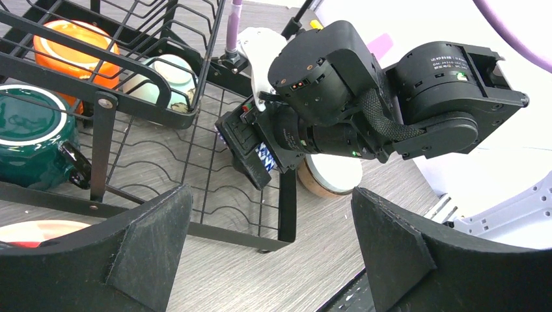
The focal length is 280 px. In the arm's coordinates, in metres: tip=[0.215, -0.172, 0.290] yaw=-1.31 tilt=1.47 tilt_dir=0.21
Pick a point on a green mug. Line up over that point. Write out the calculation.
Green mug: at (43, 160)
Going straight down, the gripper lands at: (167, 278)
Offset right in the image: about -0.154 m
Offset up in the image: about 0.082 m
Image right, in the arm's axes = (cos(yaw), sin(yaw)) = (cos(-1.31), sin(-1.31)) = (0.258, -0.966)
Image up, in the arm's axes = (-sin(yaw), cos(yaw)) = (0.966, 0.258)
Move = offset right * image right + offset up * image up = -0.154 * (0.258, -0.966) + 0.082 * (0.966, 0.258) = (0.039, 0.170) m
Target = tip + move = (0.215, -0.172) + (0.039, 0.170) = (0.254, -0.002) m
Distance to move = sqrt(0.039^2 + 0.170^2) = 0.174 m
Lined up before the move (within 0.02 m)? 0.174 >= 0.02, so no
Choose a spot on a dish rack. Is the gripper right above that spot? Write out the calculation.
Dish rack: at (148, 157)
Going straight down, the gripper lands at: (167, 278)
Offset right in the image: about -0.062 m
Offset up in the image: about 0.155 m
Image right, in the arm's axes = (cos(yaw), sin(yaw)) = (cos(-1.31), sin(-1.31)) = (0.258, -0.966)
Image up, in the arm's axes = (-sin(yaw), cos(yaw)) = (0.966, 0.258)
Move = offset right * image right + offset up * image up = -0.062 * (0.258, -0.966) + 0.155 * (0.966, 0.258) = (0.134, 0.100) m
Target = tip + move = (0.215, -0.172) + (0.134, 0.100) = (0.349, -0.072) m
Distance to move = sqrt(0.134^2 + 0.100^2) = 0.167 m
Lined up (within 0.02 m)? 0.167 >= 0.02, so no
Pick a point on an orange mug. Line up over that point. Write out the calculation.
Orange mug: at (77, 29)
Going straight down, the gripper lands at: (167, 278)
Offset right in the image: about -0.178 m
Offset up in the image: about 0.241 m
Image right, in the arm's axes = (cos(yaw), sin(yaw)) = (cos(-1.31), sin(-1.31)) = (0.258, -0.966)
Image up, in the arm's axes = (-sin(yaw), cos(yaw)) = (0.966, 0.258)
Move = offset right * image right + offset up * image up = -0.178 * (0.258, -0.966) + 0.241 * (0.966, 0.258) = (0.187, 0.234) m
Target = tip + move = (0.215, -0.172) + (0.187, 0.234) = (0.402, 0.062) m
Distance to move = sqrt(0.187^2 + 0.234^2) = 0.300 m
Lined up before the move (within 0.02 m)? 0.300 >= 0.02, so no
